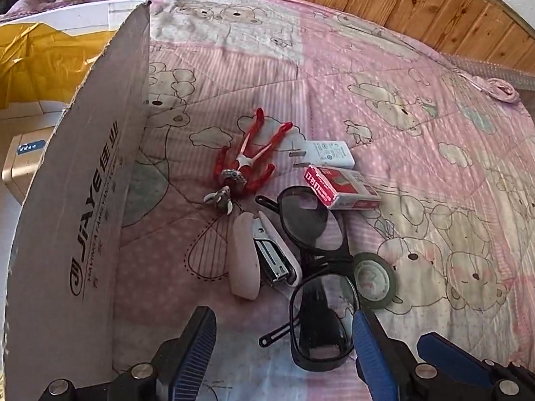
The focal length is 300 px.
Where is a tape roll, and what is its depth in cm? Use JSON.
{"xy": [374, 275], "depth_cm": 23.3}
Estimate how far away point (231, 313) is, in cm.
19.6
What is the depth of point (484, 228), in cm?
30.9
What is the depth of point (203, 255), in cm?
20.9
